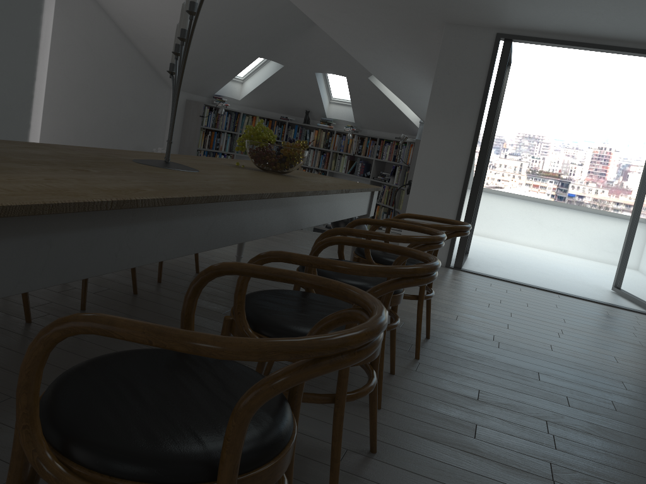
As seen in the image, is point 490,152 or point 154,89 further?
point 154,89

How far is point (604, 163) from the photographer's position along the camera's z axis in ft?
65.3

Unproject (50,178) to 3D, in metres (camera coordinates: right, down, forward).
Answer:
(-0.65, -0.11, 1.34)

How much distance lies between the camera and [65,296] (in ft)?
9.44

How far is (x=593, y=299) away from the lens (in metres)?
5.49

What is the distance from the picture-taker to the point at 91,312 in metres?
2.72

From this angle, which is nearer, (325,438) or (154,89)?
(325,438)

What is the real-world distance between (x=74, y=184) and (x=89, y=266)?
207 millimetres

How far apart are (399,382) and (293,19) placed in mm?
6817

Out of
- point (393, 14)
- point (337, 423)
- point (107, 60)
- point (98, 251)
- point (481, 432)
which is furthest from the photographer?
point (107, 60)

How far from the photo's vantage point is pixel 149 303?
119 inches

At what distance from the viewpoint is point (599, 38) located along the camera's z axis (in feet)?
17.2

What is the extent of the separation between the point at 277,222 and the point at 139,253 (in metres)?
0.88

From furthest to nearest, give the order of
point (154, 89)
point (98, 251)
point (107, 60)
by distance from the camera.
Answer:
point (154, 89)
point (107, 60)
point (98, 251)

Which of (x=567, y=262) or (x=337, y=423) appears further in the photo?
(x=567, y=262)

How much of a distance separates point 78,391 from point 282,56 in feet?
29.1

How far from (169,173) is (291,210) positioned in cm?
56

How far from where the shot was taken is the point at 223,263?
4.20ft

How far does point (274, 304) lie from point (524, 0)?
4519 mm

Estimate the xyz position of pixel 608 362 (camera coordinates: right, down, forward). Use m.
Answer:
(1.79, 0.86, 3.50)

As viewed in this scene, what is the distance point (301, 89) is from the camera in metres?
10.2

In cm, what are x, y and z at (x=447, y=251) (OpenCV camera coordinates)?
(130, 28, 584)
